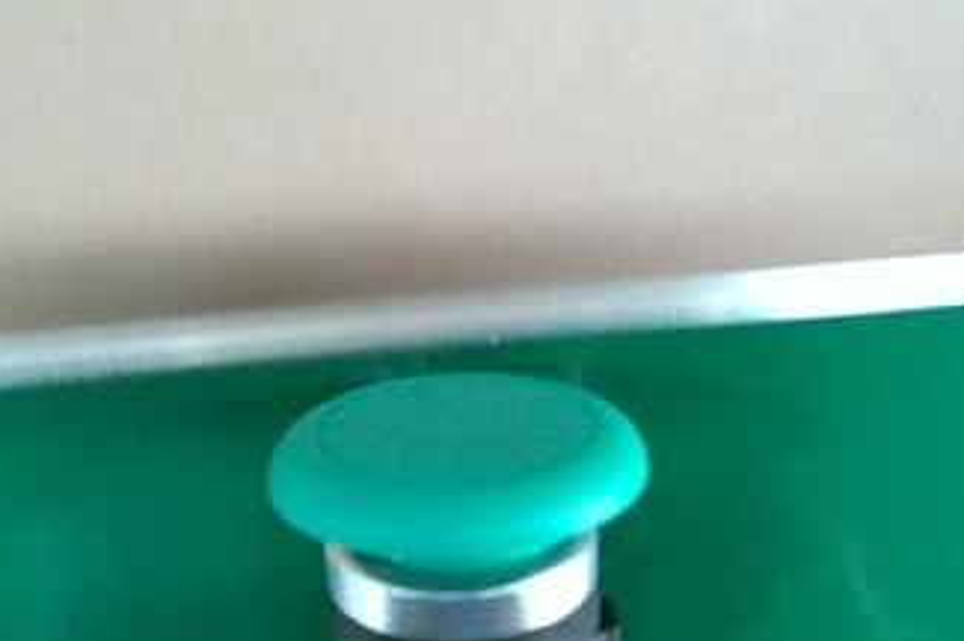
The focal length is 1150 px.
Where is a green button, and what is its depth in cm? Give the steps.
Location: (449, 476)
Opposite edges: (268, 476), (645, 476)
Apparent size = 645 - 268 = 377 px
Real size ≈ 3.7 cm
Distance from the camera = focal length * real size / apparent size = 1150 * 3.7 / 377 = 11.3 cm
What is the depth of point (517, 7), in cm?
19.8
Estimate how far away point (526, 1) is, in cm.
19.8
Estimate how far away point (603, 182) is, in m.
0.206
